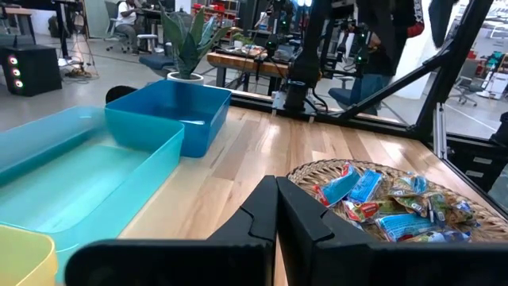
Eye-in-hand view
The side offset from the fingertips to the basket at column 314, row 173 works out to 93 millimeters right.
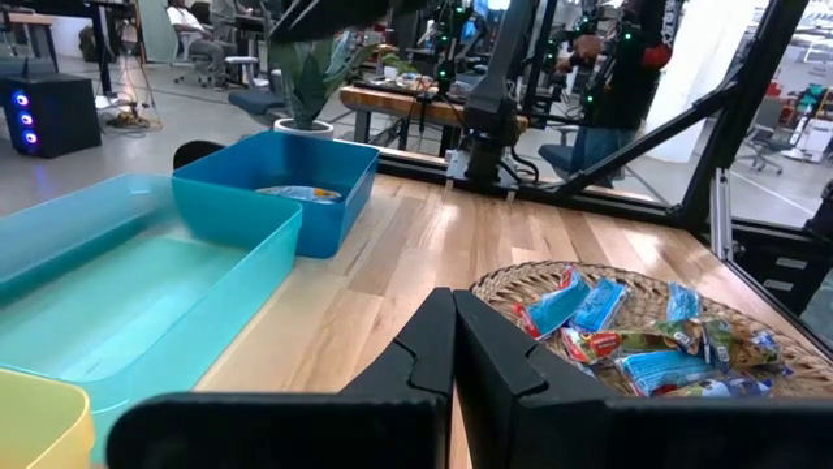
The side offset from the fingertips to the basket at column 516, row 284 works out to 93 millimeters right.
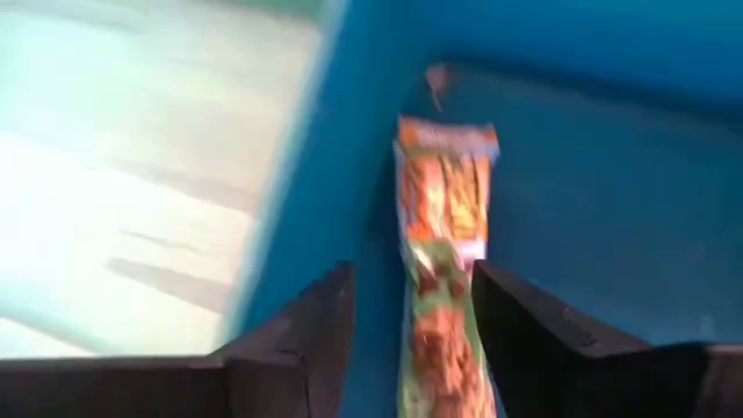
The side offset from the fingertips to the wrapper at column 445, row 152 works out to 14 millimeters right.
